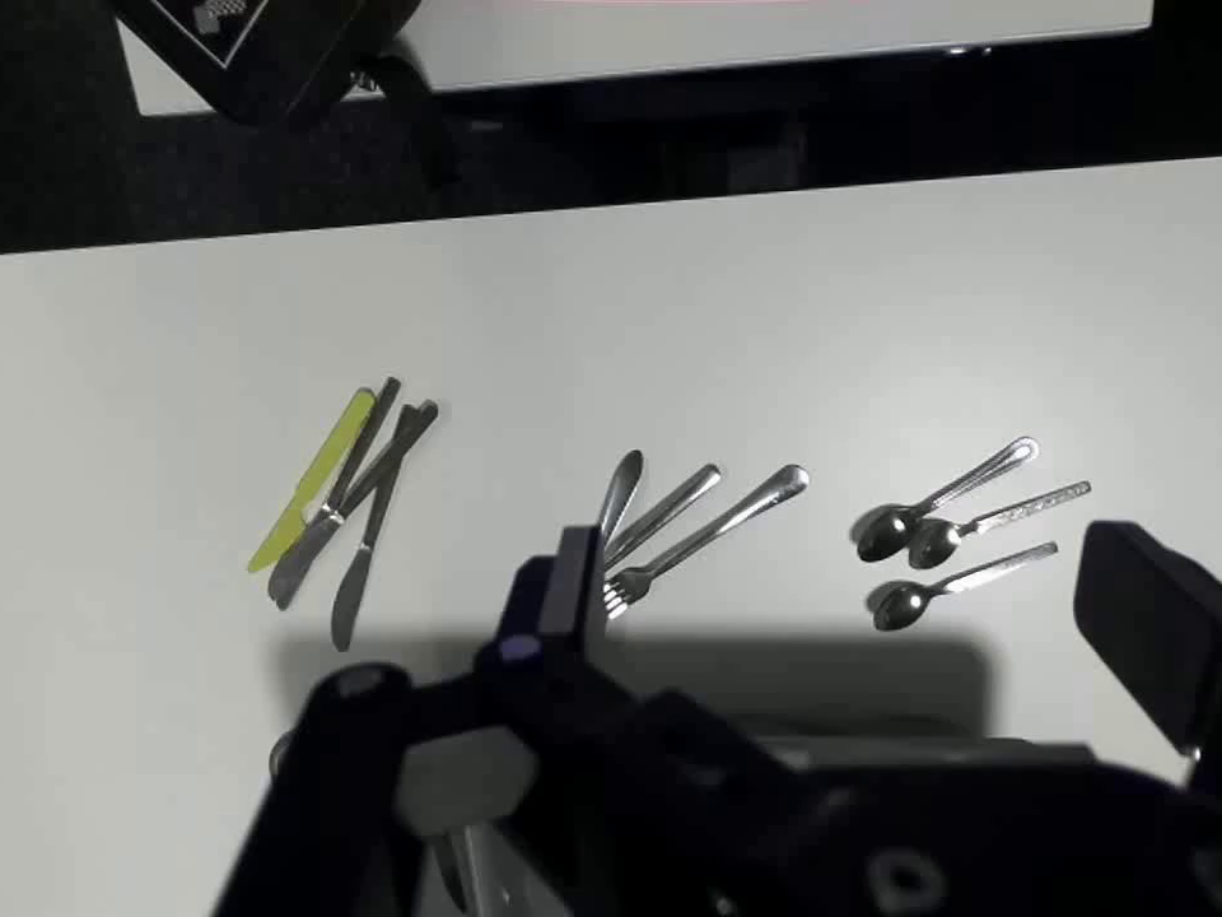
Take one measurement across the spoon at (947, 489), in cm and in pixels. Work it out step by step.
Actual span ~ 13.2 cm
Endpoints: (858, 550), (1024, 437)
Span in pixels = sqrt((1024 - 858)**2 + (550 - 437)**2) = 201 px
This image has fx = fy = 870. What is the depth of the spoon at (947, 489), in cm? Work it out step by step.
Depth = focal length * actual span / span in pixels = 870 * 13.2 / 201 = 57.1 cm
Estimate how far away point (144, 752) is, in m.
0.732
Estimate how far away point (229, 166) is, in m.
1.385
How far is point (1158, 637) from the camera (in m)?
0.134
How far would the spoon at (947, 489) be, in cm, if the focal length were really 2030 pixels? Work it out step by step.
Depth = focal length * actual span / span in pixels = 2030 * 13.2 / 201 = 133.3 cm
